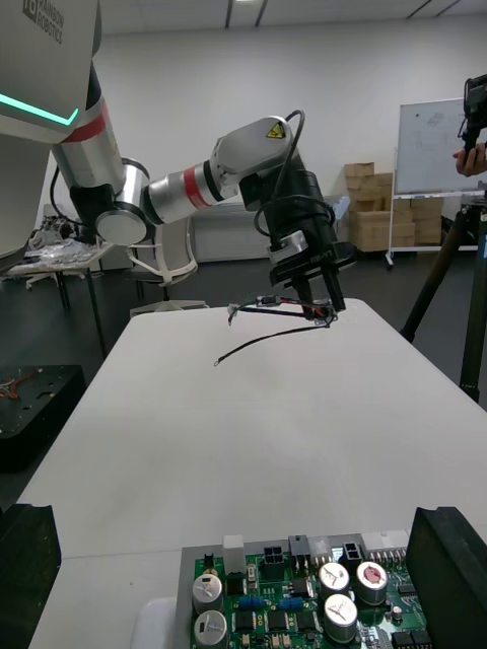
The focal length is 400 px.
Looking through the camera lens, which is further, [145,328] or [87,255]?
[87,255]

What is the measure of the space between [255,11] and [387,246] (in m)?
3.092

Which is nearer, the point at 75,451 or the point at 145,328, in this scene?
the point at 75,451

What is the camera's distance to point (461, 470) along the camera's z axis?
1.727 feet

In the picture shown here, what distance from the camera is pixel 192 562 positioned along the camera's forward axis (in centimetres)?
27.1

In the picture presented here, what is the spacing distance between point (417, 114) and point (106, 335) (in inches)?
154.37

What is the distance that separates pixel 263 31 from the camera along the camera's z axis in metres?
4.726

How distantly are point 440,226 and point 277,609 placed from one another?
17.510ft

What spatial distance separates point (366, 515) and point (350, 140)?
541.1 centimetres

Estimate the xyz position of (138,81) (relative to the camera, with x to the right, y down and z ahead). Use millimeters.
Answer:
(-1223, -3010, 4866)

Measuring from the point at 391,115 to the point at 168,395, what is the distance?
543.5cm

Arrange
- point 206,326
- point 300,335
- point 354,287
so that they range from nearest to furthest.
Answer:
point 300,335
point 206,326
point 354,287

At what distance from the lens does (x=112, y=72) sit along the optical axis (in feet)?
15.864

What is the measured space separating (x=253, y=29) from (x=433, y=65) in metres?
2.236

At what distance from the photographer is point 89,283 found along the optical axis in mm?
2611

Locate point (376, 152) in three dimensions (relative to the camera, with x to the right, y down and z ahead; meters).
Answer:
(1.782, -2.221, 5.079)

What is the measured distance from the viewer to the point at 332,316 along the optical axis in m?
0.548

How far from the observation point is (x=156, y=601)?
279 millimetres

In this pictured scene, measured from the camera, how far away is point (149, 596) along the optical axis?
0.389 metres

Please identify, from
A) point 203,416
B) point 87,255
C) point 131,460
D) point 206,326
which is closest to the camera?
point 131,460

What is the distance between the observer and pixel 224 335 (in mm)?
1050

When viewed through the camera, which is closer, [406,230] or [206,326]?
[206,326]

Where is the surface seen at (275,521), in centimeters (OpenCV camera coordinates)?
(4.4, 23.2, 46.8)
